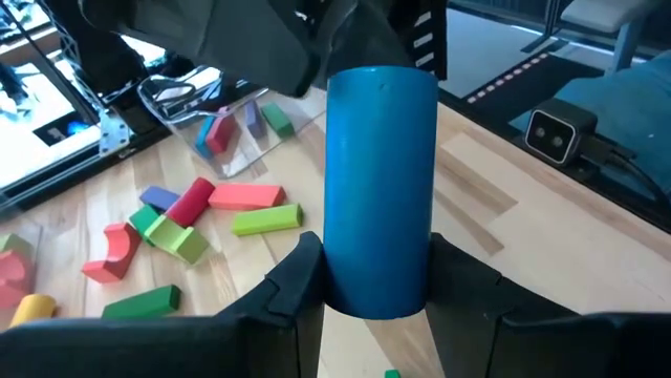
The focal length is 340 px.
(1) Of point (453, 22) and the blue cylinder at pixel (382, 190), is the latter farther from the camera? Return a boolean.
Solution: False
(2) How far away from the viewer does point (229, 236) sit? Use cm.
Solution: 37.6
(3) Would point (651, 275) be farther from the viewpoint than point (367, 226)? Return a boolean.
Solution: True
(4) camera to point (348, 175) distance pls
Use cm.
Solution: 8.8
